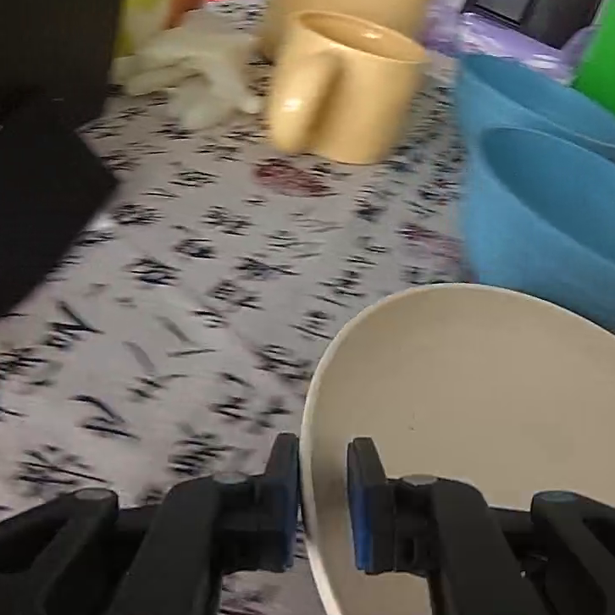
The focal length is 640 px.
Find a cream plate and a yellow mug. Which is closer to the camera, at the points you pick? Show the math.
Cream plate: pixel (501, 390), depth ~ 22.1 cm
Yellow mug: pixel (346, 77), depth ~ 36.5 cm
Compare the depths: 22.1 < 36.5
Answer: cream plate
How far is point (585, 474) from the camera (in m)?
0.212
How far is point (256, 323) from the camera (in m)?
0.262
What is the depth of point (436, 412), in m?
0.205
